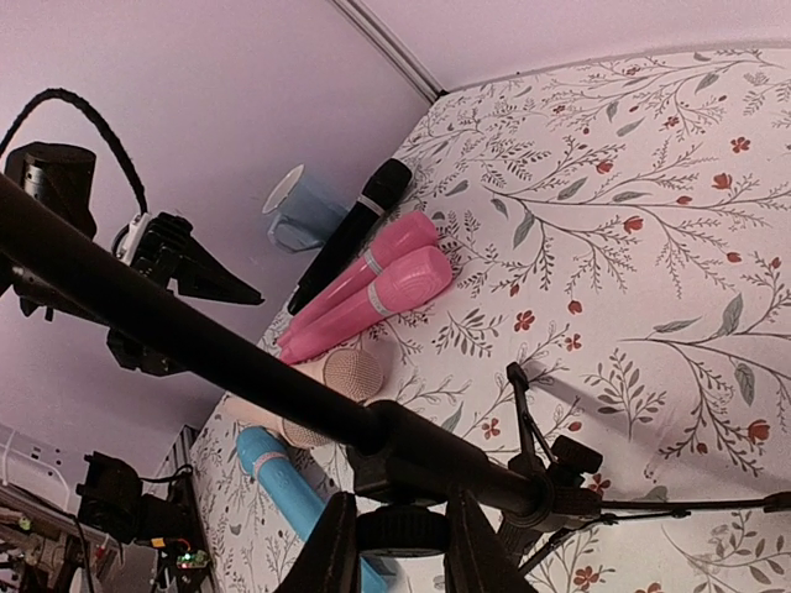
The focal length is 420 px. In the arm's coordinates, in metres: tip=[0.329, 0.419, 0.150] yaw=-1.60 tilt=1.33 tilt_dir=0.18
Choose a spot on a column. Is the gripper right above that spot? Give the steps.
Column: pixel (186, 334)
Where the gripper would land: (591, 552)
Gap right in the picture ≈ 0.009 m (as if seen from straight overhead; perspective puts the point's pixel left of the landing spot)
Gap up in the picture ≈ 0.010 m
Picture right, in the arm's axes = (cos(yaw), sin(yaw)) = (cos(-1.60), sin(-1.60)) = (-0.029, -1.000)
Picture up, in the arm's axes = (-sin(yaw), cos(yaw)) = (1.000, -0.029)
Move = gap right × picture right + gap up × picture up = 0.009 × (-0.029, -1.000) + 0.010 × (1.000, -0.029) = (0.010, -0.009) m
Goal = tip + move = (0.329, 0.419) + (0.010, -0.009) = (0.339, 0.410) m
Length of the move = √(0.010² + (-0.009)²) = 0.013 m
Lined up (within 0.02 m)? 0.013 < 0.02, so yes
